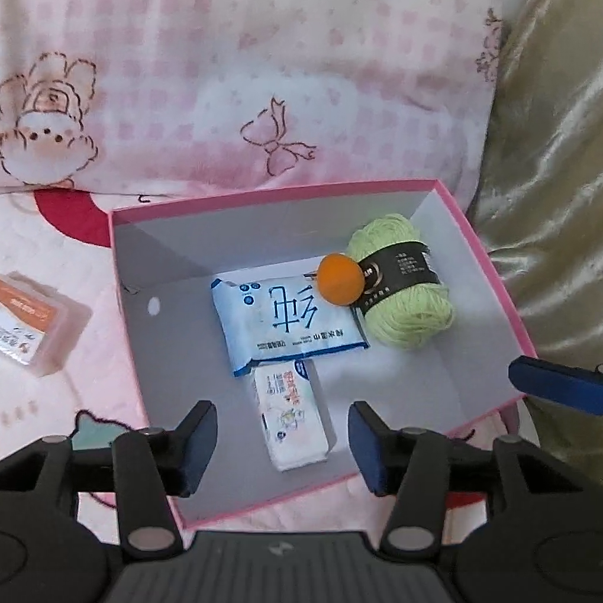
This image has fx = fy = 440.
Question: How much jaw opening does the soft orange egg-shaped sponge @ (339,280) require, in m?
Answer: 0.04

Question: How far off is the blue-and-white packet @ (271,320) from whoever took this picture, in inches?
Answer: 14

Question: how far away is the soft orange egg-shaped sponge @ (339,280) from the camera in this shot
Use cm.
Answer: 36

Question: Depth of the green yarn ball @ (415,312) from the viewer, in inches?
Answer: 14

